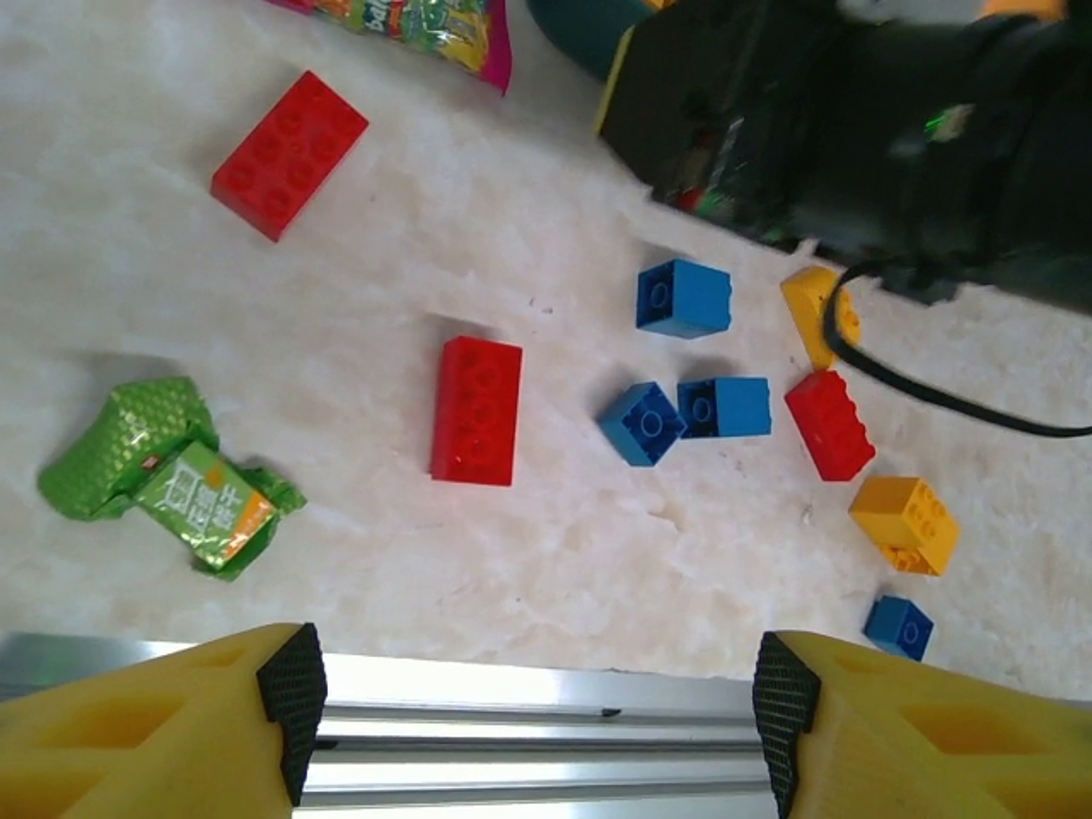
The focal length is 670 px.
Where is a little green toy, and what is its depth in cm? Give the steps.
Pixel: (162, 480)
Edges: (96, 421), (254, 560)
Size in the image = √((254 - 96)² + (560 - 421)²) = 210 px
Real size ≈ 7.4 cm
Distance from the camera = focal length × real size / size in the image = 670 × 7.4 / 210 = 23.6 cm
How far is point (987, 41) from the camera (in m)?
0.143
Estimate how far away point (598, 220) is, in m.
0.361
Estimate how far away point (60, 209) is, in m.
0.247
